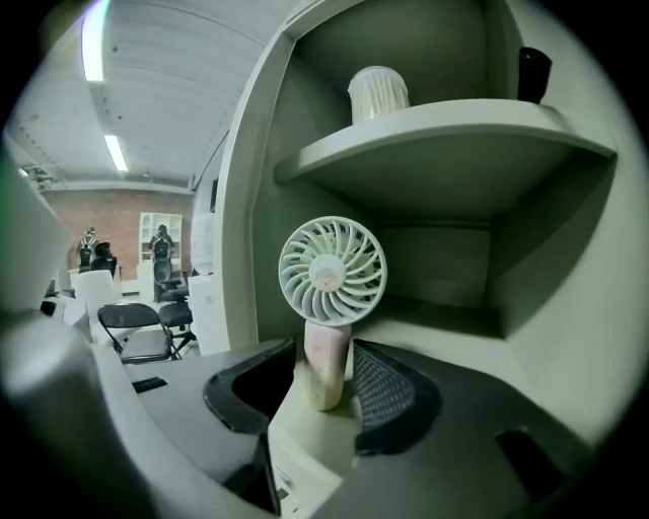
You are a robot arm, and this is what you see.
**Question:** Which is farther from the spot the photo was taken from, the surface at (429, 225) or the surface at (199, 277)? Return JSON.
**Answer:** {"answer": "surface at (199, 277)"}

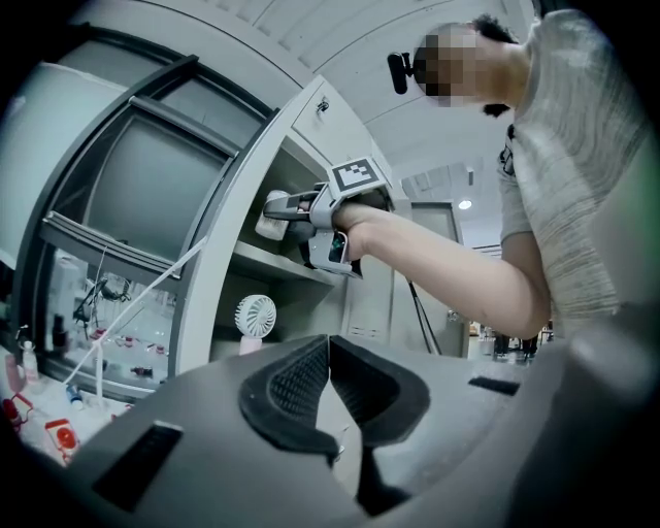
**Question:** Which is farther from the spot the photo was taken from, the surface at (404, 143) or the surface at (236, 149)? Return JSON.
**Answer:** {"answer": "surface at (404, 143)"}

